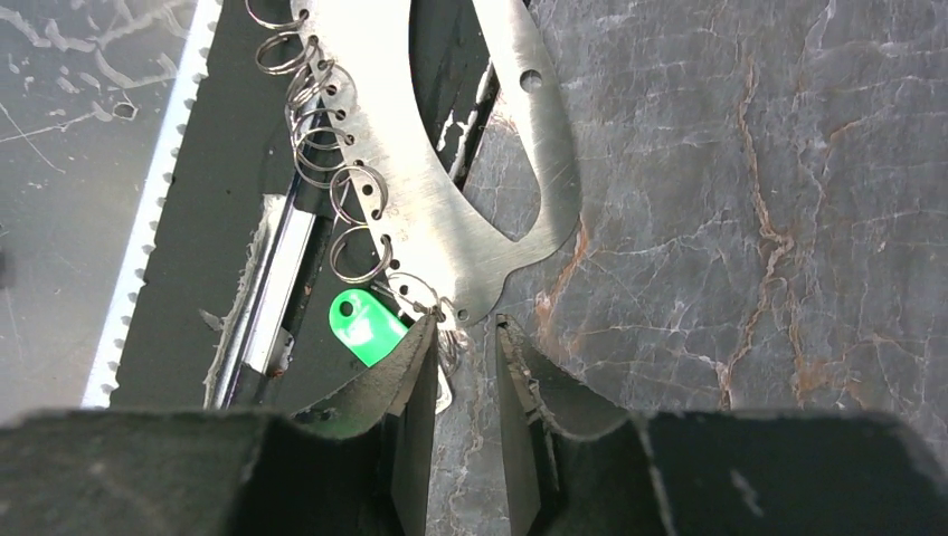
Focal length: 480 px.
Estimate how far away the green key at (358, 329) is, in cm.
19.6
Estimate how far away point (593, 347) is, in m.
0.17
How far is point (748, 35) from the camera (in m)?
0.16
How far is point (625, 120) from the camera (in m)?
0.17
